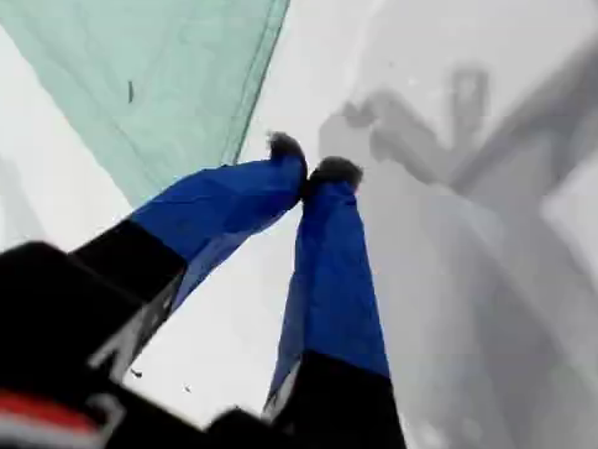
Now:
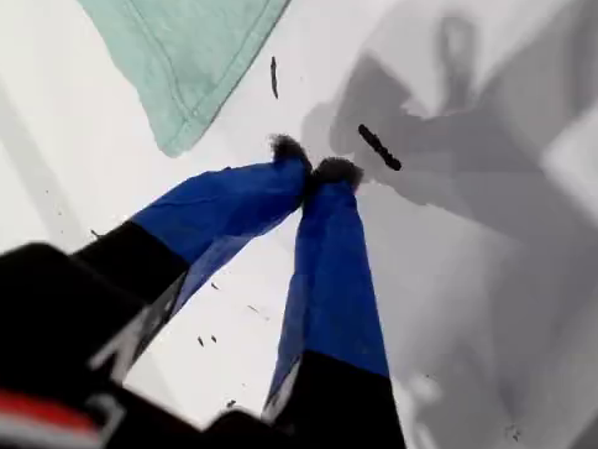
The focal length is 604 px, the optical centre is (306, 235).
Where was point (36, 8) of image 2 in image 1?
[79, 188]
